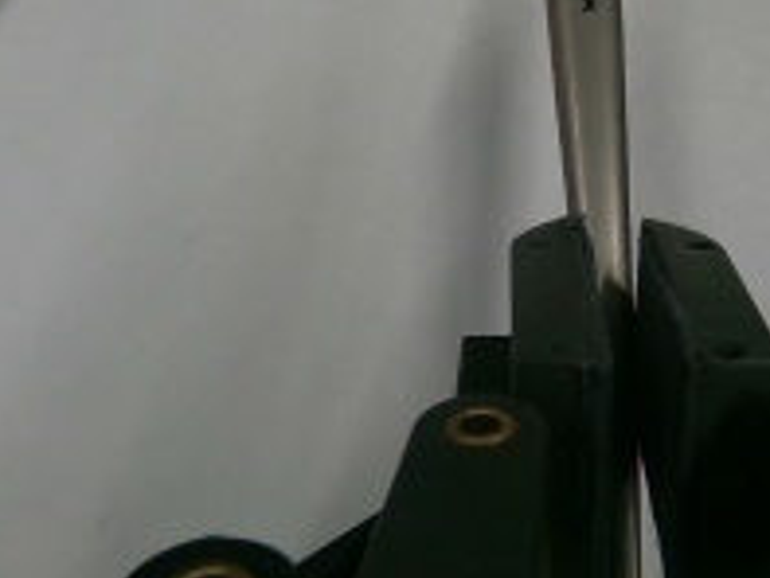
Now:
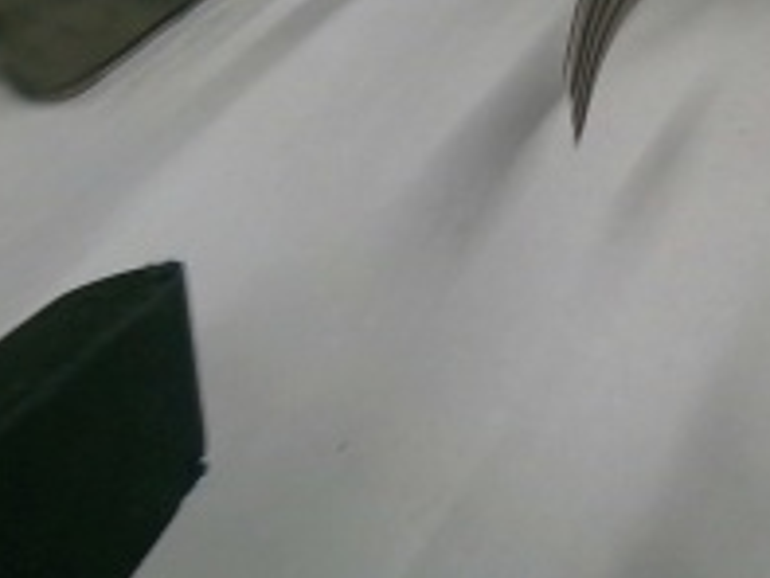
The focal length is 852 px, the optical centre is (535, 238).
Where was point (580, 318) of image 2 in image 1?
[341, 302]
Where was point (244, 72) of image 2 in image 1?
out of view
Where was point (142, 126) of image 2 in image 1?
out of view
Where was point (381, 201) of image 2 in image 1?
[95, 229]
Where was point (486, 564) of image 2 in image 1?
out of view
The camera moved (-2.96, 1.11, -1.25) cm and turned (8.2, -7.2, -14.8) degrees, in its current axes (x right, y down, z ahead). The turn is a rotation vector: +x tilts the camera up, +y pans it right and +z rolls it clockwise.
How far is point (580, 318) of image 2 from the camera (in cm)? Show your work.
Same point in image 1: (341, 302)
Lens distortion: small
With the camera's turn undone = (341, 302) rotated by (-8.2, 7.2, 14.8) degrees = (422, 385)
Disparity in x = 422 - 580 = -158 px
Pixels from centre = 422 - 535 = -113 px
Depth = (focal length * move right - pixels from centre * move ahead) / disparity = (852 * (-2.96) - (-113) * (-1.25)) / (-158) = (-2521.92 - 141.25) / (-158) = -2663.17 / (-158) = 16.9 cm
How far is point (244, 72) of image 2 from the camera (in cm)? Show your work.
Same point in image 1: out of view, so can't triangulate
Depth ≈ 20.0 cm
